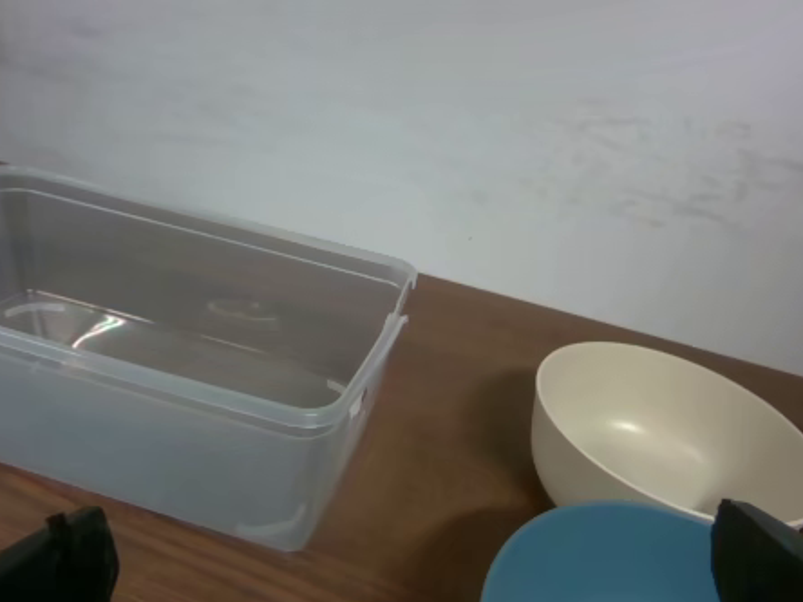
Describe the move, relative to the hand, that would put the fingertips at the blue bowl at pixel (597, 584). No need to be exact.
right: 4 inches, then down: 6 inches, then forward: 5 inches
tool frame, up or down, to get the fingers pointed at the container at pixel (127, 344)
down
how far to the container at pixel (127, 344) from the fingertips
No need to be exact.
15 inches
